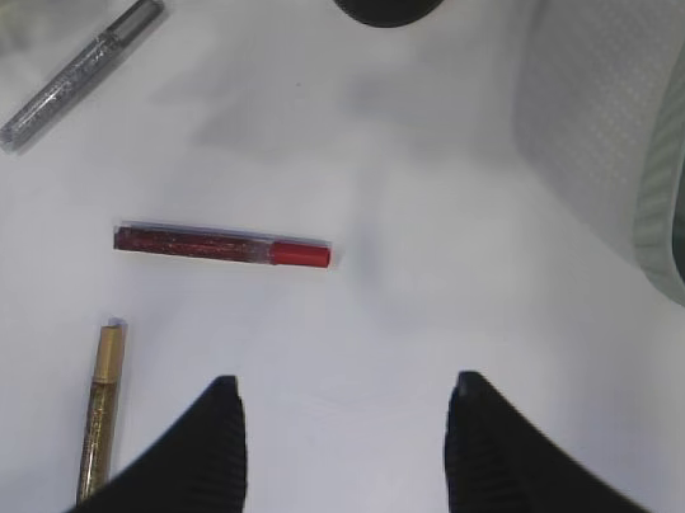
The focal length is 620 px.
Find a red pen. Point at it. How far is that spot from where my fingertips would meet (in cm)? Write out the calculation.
Where the fingertips would meet: at (343, 392), depth ≈ 12.1 cm
Red pen: at (221, 245), depth ≈ 35.9 cm
Ahead = object depth − fingertip depth = 35.9 − 12.1 = 23.8 cm
Right of the fingertips ≈ -7.2 cm
Down from the fingertips ≈ -3.5 cm
Straight-line distance = √(ahead² + right² + down²) = √(23.8² + (-7.2)² + (-3.5)²) = 25.1 cm
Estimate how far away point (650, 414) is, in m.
0.33
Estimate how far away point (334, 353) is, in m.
0.36
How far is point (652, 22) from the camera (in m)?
0.33
